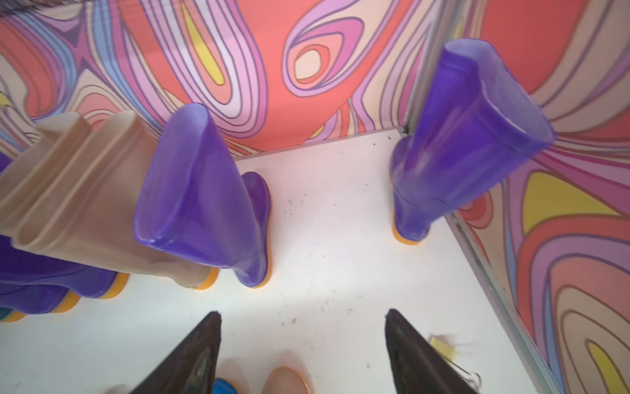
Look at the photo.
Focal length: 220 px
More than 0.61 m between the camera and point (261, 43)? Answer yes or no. no
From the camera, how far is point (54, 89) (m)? ~0.453 m
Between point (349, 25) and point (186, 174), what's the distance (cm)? ~41.6 cm
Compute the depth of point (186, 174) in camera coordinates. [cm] ~20.5 cm
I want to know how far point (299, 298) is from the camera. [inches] ~15.5 in
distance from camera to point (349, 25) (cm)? ~42.7 cm
